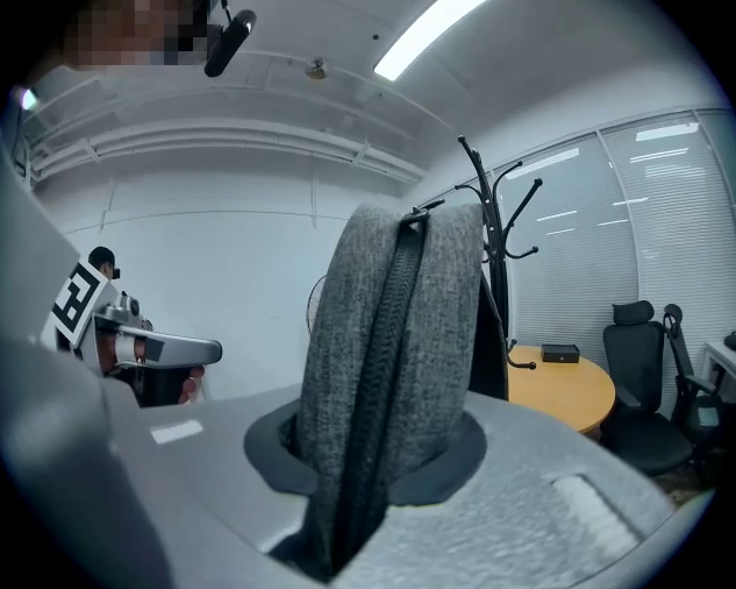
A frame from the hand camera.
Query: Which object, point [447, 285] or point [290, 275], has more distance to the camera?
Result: point [290, 275]
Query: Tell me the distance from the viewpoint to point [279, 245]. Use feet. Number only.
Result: 5.2
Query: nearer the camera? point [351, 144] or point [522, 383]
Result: point [522, 383]
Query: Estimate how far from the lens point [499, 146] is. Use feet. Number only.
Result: 3.6
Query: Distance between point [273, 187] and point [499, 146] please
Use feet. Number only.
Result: 7.5
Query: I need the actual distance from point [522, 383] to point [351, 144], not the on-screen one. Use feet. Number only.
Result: 7.3
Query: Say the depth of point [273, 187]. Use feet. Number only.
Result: 5.0
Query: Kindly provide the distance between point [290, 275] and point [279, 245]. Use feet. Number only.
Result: 1.0
